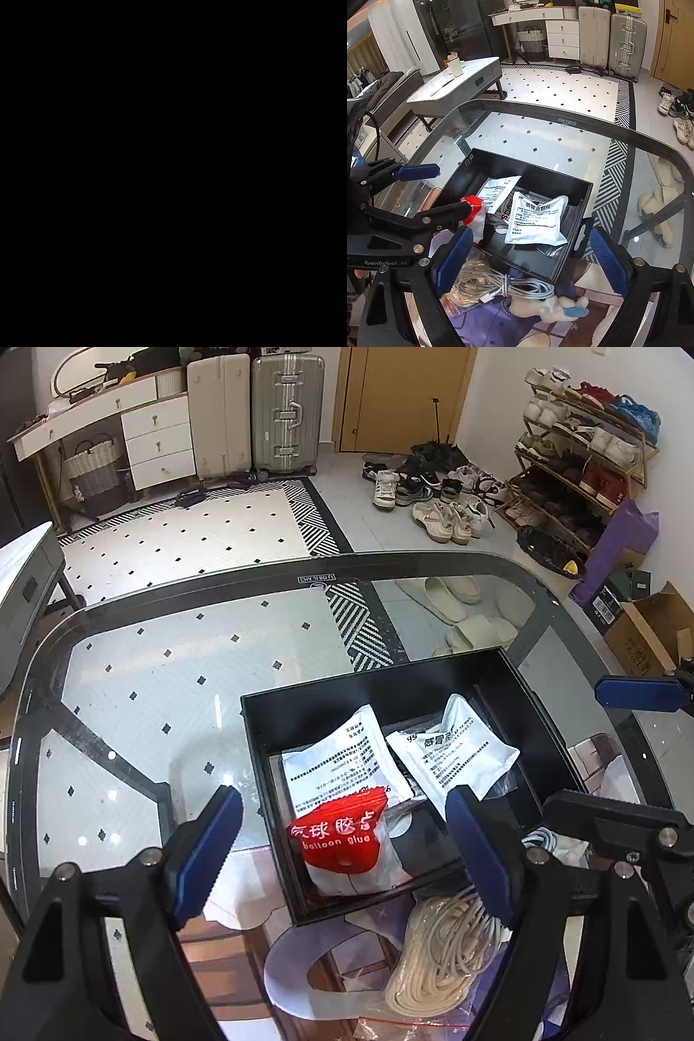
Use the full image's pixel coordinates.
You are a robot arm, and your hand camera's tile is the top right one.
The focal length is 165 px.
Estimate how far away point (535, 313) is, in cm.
15.7
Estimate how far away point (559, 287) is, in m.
0.186
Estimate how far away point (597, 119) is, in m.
0.329
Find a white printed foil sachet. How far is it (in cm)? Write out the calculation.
Pixel: (538, 219)
Edge pixels: (509, 217), (560, 220)
Apparent size = √((560 - 509)² + (220 - 217)²) = 51 px
True size ≈ 6.4 cm
Distance from the camera = focal length × true size / apparent size = 165 × 6.4 / 51 = 20.7 cm
